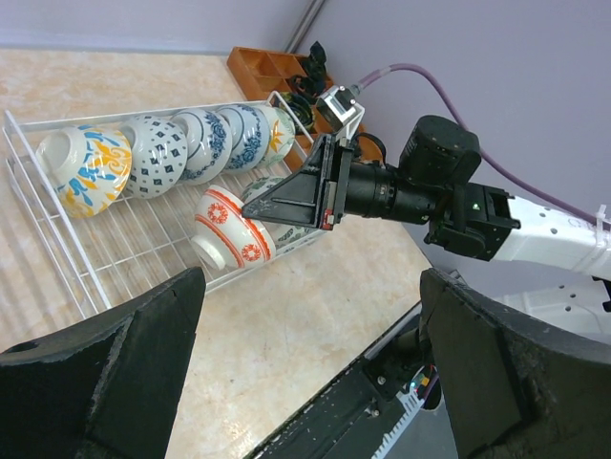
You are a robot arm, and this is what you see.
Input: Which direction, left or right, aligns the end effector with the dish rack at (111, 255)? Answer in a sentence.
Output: The lateral correction needed for the dish rack at (111, 255) is to the left.
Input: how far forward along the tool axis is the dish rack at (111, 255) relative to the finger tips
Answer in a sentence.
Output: The fingertips would draw level with the dish rack at (111, 255) after a forward move of 8.4 in.
